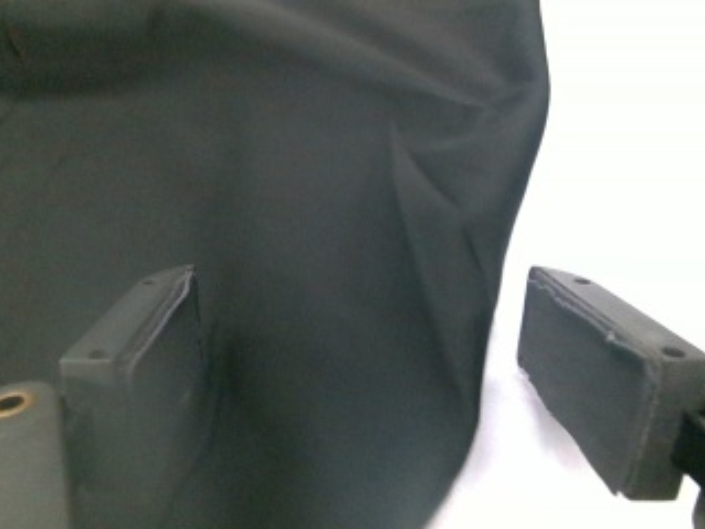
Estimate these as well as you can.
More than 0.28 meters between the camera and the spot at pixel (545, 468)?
no

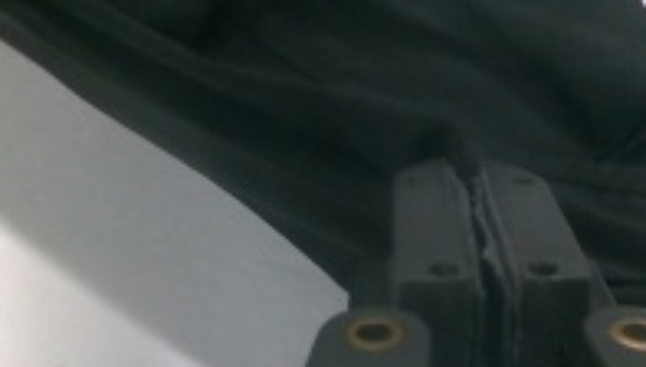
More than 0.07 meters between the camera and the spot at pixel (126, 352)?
yes

